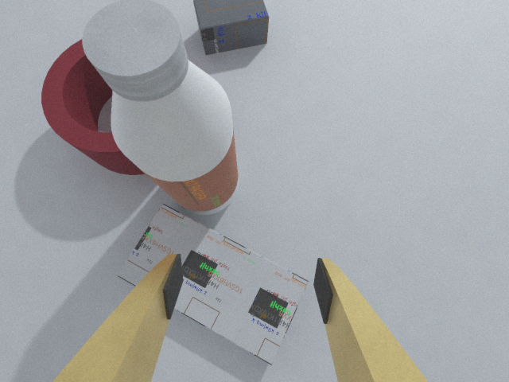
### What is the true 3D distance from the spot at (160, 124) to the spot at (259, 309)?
Around 15 cm.

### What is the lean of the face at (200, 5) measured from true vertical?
Around 90°.

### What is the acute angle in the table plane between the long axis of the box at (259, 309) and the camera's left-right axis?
Around 27°.

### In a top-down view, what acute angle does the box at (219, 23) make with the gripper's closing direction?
Around 16°.

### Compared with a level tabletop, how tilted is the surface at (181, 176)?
Around 90°.

